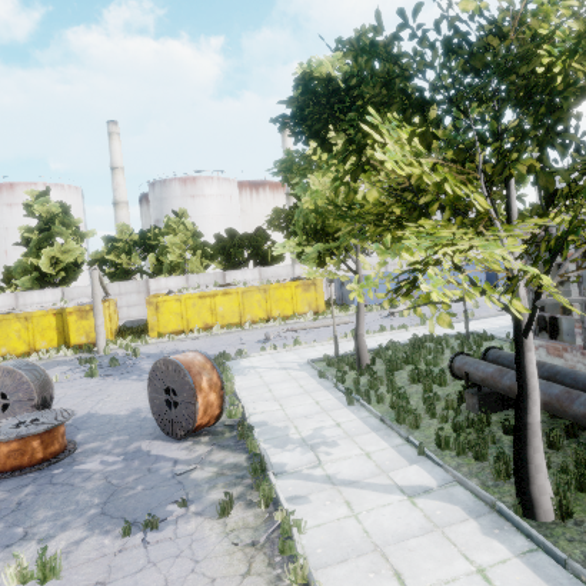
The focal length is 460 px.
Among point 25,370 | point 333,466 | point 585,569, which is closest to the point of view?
point 585,569

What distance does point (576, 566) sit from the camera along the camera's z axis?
221 inches

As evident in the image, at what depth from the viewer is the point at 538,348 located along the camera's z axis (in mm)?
13172

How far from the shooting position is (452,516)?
7.30m

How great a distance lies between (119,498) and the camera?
9728mm

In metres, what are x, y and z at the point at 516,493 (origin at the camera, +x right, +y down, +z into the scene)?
(3.54, 3.13, 7.09)

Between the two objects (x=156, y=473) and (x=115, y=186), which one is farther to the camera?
(x=115, y=186)

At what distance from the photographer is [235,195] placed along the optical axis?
7114cm

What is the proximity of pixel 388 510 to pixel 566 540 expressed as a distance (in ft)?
8.77

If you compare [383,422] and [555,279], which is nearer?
[555,279]

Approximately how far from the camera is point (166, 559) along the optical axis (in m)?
7.50

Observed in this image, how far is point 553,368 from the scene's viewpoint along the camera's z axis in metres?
9.84

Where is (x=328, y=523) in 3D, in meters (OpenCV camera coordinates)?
(0.62, 3.67, 7.69)

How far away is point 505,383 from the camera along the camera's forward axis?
9.81 m

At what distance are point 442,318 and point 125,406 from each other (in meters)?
12.7

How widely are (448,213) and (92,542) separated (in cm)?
773

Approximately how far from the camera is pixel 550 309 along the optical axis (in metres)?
14.0

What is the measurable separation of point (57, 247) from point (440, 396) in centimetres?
3231

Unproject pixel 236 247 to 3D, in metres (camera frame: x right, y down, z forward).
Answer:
(-4.91, -4.31, 42.75)

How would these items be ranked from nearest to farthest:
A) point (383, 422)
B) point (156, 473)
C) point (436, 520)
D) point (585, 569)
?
point (585, 569), point (436, 520), point (156, 473), point (383, 422)

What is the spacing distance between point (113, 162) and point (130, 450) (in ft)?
199

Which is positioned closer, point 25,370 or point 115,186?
point 25,370

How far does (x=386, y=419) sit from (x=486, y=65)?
9036 millimetres
